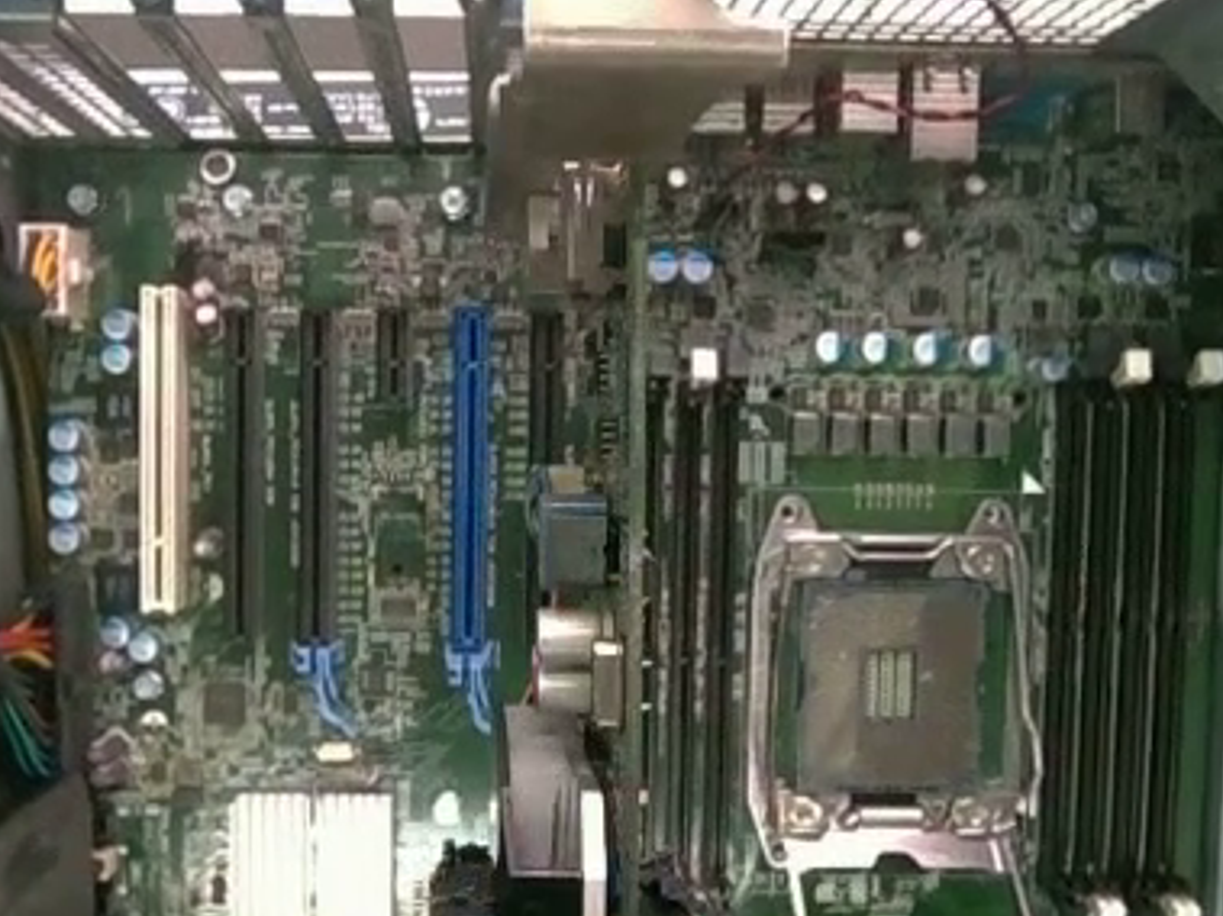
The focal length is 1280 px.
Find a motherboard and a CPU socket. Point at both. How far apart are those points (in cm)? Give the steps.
Motherboard: at (798, 469), depth ≈ 34.6 cm
CPU socket: at (892, 733), depth ≈ 34.8 cm
Difference in the image plane ≈ 7.7 cm
Depth difference = 34.8 - 34.6 = 0.2 cm
Straight-line distance = √(difference in the image plane² + depth difference²) = √(7.7² + 0.2²) = 7.7 cm
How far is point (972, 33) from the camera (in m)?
0.30
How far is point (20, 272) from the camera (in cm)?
31.2
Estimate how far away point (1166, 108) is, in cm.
32.2
